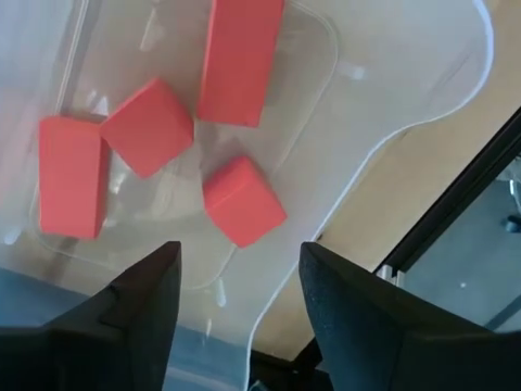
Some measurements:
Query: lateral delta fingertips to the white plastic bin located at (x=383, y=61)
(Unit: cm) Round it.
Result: Right by 8 centimetres.
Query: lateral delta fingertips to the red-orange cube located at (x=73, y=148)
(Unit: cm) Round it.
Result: Left by 8 centimetres.
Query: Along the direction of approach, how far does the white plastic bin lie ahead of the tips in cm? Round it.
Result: 9 centimetres.
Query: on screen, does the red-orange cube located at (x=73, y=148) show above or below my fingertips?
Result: Above.
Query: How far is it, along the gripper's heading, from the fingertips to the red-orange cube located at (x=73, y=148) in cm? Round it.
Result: 7 centimetres.
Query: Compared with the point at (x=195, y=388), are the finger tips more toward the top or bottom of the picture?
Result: Top.
